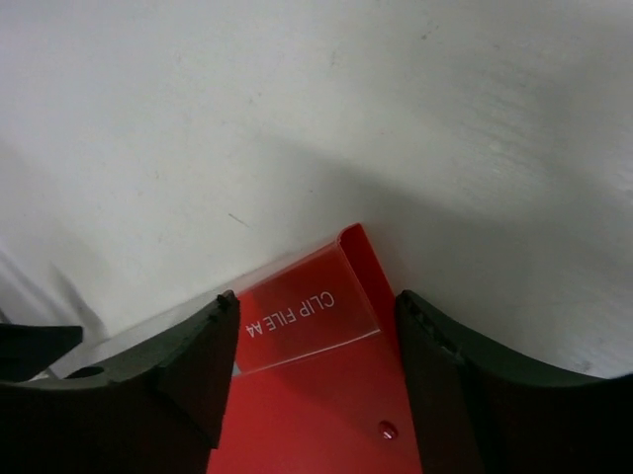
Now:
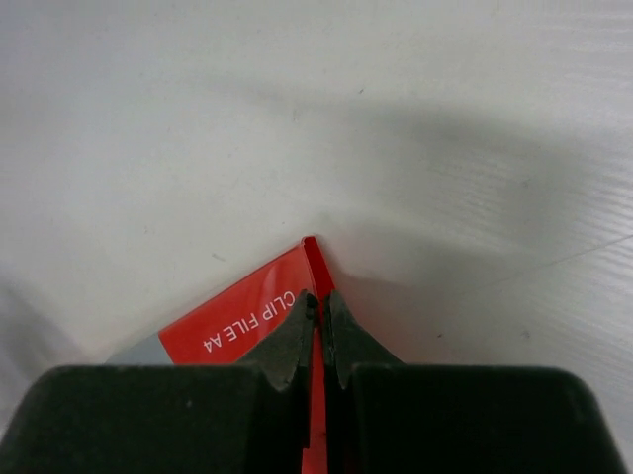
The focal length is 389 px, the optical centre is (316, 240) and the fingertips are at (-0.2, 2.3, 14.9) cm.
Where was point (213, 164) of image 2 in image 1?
[229, 109]
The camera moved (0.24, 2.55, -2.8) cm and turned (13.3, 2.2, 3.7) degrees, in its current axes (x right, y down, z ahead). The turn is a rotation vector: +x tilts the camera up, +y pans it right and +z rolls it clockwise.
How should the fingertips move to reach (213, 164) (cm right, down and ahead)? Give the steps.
In image 1: (229, 109)
Lens distortion: small
Without the rotation = (229, 109) rotated by (-13.3, -2.2, -3.7) degrees = (212, 209)
Shift in y = 209 - 164 = 45 px
Pixels from centre = 209 - 240 = -31 px
Depth = (focal length * move down - pixels from centre * move ahead) / shift = (389 * 2.55 - (-31) * (-2.8)) / 45 = (991.95 - 86.8) / 45 = 905.15 / 45 = 20.1 cm
Right of the camera = (x - centre x) * depth / focal length = (213 - 316) * 20.1 / 389 = -5.3 cm
Down from the camera = (y - centre y) * depth / focal length = (164 - 240) * 20.1 / 389 = -3.9 cm
From the fingertips = (right, down, depth) - fingertips = (-5.3, -3.9, 20.1) - (-0.2, 2.3, 14.9) = (-5.1, -6.2, 5.2) cm
Between the fingers? no
